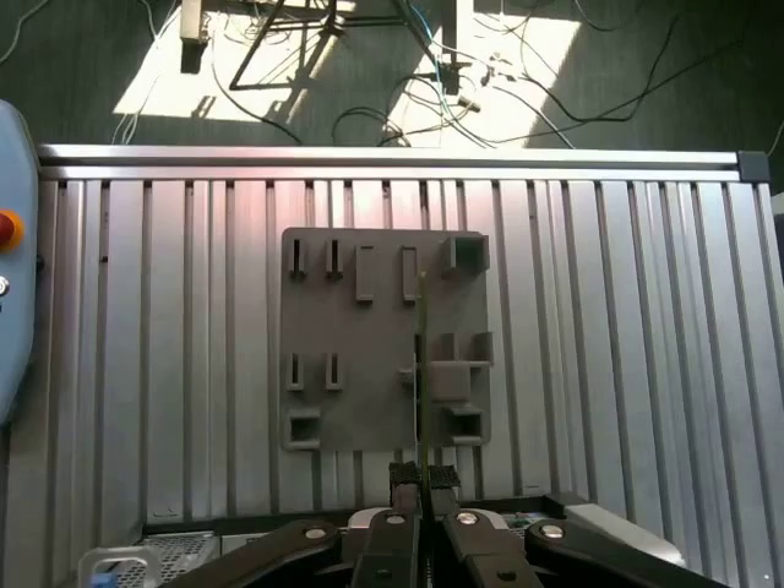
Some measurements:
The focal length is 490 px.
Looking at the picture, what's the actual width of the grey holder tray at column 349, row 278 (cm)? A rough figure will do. 20 cm
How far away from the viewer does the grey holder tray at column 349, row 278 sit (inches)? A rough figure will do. 19 in
